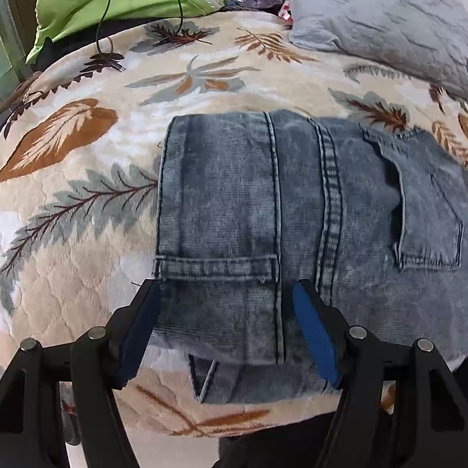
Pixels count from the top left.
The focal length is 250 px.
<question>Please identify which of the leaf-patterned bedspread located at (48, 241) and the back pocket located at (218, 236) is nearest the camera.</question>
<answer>back pocket</answer>
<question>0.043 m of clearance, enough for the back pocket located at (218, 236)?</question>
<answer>no</answer>
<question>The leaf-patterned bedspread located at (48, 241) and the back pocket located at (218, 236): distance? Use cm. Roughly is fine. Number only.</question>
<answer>14</answer>
